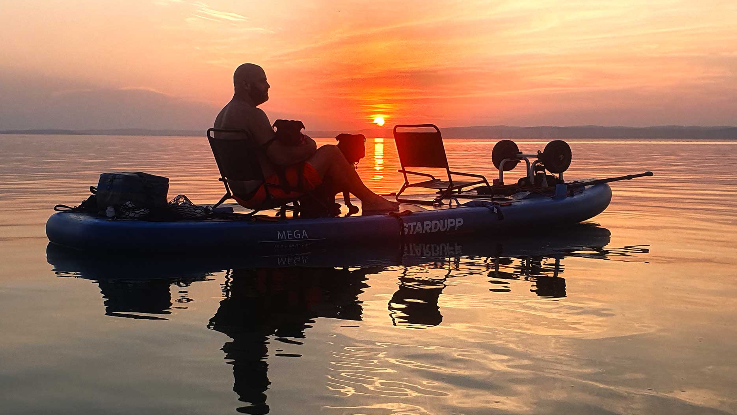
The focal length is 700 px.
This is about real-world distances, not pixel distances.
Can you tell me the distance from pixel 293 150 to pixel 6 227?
5.10 meters

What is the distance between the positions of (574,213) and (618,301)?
5.17 meters

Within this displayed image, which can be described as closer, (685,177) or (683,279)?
(683,279)

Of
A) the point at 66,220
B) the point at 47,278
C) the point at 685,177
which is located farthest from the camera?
the point at 685,177

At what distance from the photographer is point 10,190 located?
16.5m

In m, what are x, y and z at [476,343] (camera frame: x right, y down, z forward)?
(0.73, 0.92, 4.77)

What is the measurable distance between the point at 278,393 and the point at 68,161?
3230 centimetres

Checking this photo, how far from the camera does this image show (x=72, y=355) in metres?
4.54

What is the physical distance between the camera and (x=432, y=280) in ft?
23.0

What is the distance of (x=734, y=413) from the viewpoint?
358 cm

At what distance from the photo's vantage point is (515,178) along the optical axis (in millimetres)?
27031

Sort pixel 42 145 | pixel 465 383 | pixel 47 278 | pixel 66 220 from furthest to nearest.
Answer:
pixel 42 145
pixel 66 220
pixel 47 278
pixel 465 383

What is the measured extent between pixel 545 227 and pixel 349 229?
3.55 m

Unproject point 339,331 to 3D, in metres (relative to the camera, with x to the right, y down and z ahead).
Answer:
(-0.21, 0.89, 5.07)

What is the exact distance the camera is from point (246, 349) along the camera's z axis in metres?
4.64

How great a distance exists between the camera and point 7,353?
457 centimetres

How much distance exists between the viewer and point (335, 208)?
911cm

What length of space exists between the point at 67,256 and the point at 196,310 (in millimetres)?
3324

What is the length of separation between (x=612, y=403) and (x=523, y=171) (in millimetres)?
29251

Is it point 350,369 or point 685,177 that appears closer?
point 350,369

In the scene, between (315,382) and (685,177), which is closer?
(315,382)

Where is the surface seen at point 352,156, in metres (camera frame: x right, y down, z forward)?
(-0.20, -0.65, 8.85)

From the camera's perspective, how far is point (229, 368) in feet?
14.0
